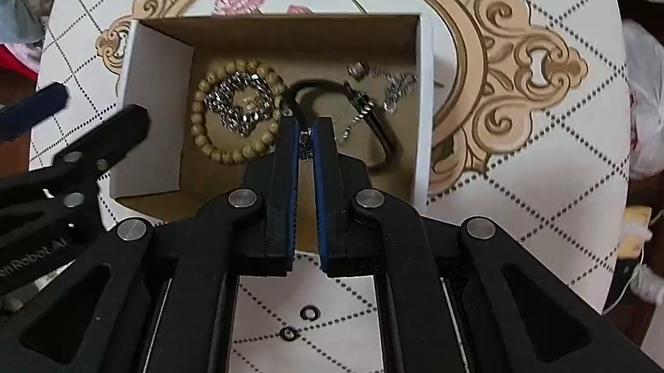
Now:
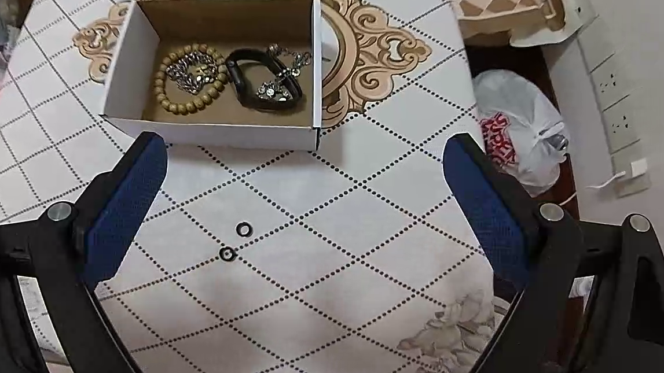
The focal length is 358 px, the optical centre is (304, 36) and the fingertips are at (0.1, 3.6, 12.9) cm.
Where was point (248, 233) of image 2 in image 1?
[315, 316]
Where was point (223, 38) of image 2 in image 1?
[282, 49]
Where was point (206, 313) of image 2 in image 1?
out of view
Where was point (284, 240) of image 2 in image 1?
[360, 327]
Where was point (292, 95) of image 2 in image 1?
[383, 153]
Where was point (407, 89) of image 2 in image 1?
[550, 134]
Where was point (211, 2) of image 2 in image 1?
[256, 18]
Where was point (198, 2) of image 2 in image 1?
[237, 19]
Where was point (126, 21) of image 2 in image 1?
[131, 46]
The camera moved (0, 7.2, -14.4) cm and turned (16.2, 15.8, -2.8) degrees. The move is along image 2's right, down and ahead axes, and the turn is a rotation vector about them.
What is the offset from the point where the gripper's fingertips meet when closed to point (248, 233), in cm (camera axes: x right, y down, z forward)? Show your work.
Same point in image 1: (315, 316)
Lens distortion: too large to triangulate
Depth by eye ≈ 26.8 cm
Right of the camera ≈ -4.7 cm
Down from the camera ≈ 16.6 cm
Offset = (right, down, depth) − fingertips = (-4.7, 16.6, 26.8) − (0.1, 3.6, 12.9) = (-4.8, 13.0, 13.9) cm
If I closed now, would that point be between the fingertips? no
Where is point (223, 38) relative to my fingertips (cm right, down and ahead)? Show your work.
Same point in image 1: (282, 49)
Lens distortion: small
Without the rotation = (282, 49) rotated by (-16.2, -15.8, 2.8) degrees = (170, 155)
Parallax in y = 155 − 38 = 117 px
Pixels from centre = 155 − 36 = 119 px
Depth = (focal length × move down − pixels from centre × move ahead) ÷ parallax = (358 × 7.2 − 119 × (-14.4)) ÷ 117 = (2577.6 − (-1713.6)) ÷ 117 = 4291.2 ÷ 117 = 36.7 cm
Right of the camera = (x − centre x) × depth ÷ focal length = (223 − 304) × 36.7 ÷ 358 = -8.3 cm
Down from the camera = (y − centre y) × depth ÷ focal length = (38 − 36) × 36.7 ÷ 358 = 0.2 cm
Offset = (right, down, depth) − fingertips = (-8.3, 0.2, 36.7) − (0.1, 3.6, 12.9) = (-8.4, -3.4, 23.8) cm
If I closed now, would that point be between the fingertips? no
